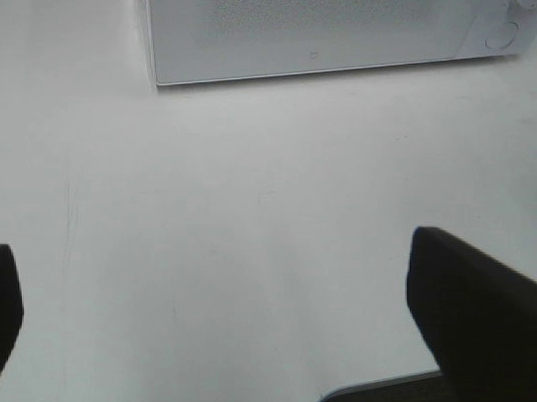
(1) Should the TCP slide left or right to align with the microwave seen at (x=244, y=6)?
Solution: right
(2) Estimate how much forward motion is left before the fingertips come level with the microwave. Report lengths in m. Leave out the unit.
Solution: 0.40
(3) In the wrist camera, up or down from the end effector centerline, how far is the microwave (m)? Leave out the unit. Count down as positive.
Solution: -0.03
